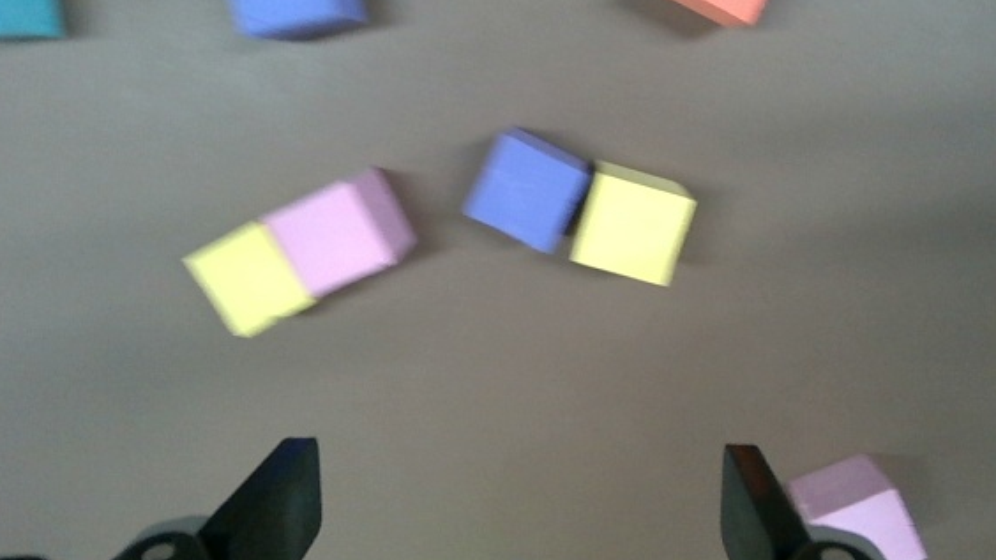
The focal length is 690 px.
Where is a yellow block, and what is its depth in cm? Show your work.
Location: (636, 219)
Opposite edges: (585, 210), (681, 239)
Size in pixels = sqrt((681 - 585)^2 + (239 - 210)^2) = 100 px
Actual size ≈ 6.4 cm
Distance from the camera = focal length * actual size / size in pixels = 690 * 6.4 / 100 = 44.2 cm
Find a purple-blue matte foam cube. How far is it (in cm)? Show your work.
Location: (530, 189)
Opposite edges: (484, 168), (575, 212)
Size in pixels = sqrt((575 - 484)^2 + (212 - 168)^2) = 101 px
Actual size ≈ 6.4 cm
Distance from the camera = focal length * actual size / size in pixels = 690 * 6.4 / 101 = 43.7 cm
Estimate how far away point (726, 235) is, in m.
0.500
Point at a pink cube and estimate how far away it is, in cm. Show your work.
Location: (341, 234)
Opposite edges: (290, 259), (399, 207)
Size in pixels = sqrt((399 - 290)^2 + (259 - 207)^2) = 121 px
Actual size ≈ 8.1 cm
Distance from the camera = focal length * actual size / size in pixels = 690 * 8.1 / 121 = 46.2 cm
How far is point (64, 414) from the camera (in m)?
0.539
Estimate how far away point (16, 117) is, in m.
0.487
